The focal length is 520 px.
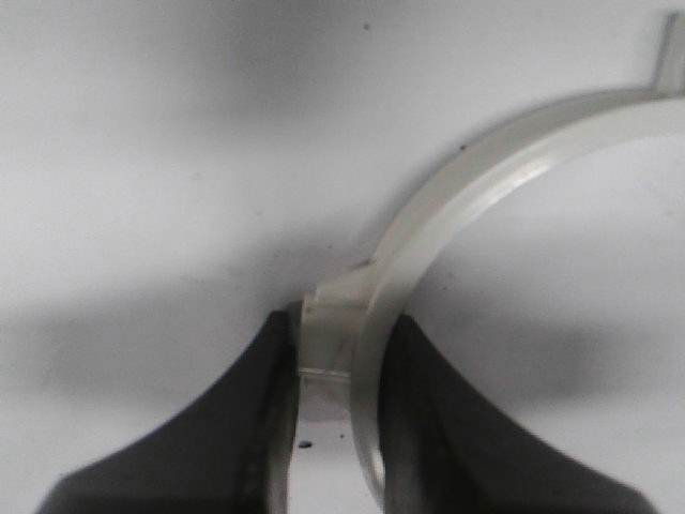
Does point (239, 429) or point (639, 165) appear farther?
point (639, 165)

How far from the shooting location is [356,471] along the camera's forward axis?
5.34 inches

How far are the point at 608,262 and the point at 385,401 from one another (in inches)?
2.40

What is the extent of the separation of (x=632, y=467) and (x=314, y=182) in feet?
0.37

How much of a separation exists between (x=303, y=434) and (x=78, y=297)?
0.204ft

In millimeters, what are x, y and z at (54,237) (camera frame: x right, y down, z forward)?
(-63, 1, 114)

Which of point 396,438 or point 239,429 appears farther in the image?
point 396,438

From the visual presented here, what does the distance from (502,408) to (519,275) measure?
3.6 centimetres

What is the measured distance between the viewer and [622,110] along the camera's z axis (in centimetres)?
10.7

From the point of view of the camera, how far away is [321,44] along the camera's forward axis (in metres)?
0.11

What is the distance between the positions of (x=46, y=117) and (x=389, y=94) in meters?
0.07

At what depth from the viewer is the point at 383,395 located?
11.8 centimetres

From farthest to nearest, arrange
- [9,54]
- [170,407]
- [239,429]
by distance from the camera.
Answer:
1. [170,407]
2. [9,54]
3. [239,429]

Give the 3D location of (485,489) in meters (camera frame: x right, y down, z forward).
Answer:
(0.016, 0.029, 0.061)

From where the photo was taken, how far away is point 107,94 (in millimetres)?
107

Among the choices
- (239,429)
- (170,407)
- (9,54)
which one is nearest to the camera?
(239,429)

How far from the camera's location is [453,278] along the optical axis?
0.12 metres

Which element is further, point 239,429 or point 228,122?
point 228,122

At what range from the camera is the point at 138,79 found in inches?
4.19

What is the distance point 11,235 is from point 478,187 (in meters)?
0.10

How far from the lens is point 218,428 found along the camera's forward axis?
0.07 m

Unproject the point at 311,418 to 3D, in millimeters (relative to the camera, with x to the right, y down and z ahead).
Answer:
(-8, 46, 130)

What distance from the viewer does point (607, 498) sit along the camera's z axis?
0.200 feet
